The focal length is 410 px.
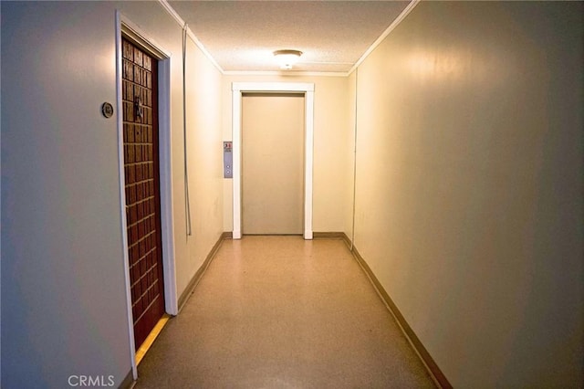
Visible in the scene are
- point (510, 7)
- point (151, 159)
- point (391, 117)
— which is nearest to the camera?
point (510, 7)

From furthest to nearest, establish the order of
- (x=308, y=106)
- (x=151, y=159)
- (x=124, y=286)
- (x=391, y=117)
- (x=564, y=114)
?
1. (x=308, y=106)
2. (x=391, y=117)
3. (x=151, y=159)
4. (x=124, y=286)
5. (x=564, y=114)

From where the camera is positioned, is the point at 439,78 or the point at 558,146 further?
the point at 439,78

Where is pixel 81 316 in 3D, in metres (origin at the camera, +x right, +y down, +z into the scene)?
(-0.85, 0.49, 1.67)

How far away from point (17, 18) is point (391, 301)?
2871 mm

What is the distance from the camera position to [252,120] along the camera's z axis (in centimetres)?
561

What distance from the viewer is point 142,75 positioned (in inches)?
101

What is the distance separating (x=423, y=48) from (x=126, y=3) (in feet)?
5.53

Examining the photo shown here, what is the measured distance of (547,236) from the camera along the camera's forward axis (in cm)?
127

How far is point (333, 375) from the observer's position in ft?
7.63

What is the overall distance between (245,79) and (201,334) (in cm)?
351

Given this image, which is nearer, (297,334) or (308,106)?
(297,334)

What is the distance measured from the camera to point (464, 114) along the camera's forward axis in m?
1.90

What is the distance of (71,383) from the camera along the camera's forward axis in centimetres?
160

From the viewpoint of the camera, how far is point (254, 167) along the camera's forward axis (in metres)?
5.69

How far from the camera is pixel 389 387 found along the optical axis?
2217 millimetres

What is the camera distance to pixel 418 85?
8.54ft

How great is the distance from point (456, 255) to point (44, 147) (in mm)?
1789

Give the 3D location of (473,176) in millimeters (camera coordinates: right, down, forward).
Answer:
(789, -77, 1796)

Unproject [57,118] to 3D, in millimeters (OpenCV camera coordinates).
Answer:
(-843, -273, 1479)

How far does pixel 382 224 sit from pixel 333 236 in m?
2.23

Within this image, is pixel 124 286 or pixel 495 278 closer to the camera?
pixel 495 278

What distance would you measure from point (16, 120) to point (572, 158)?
1672mm
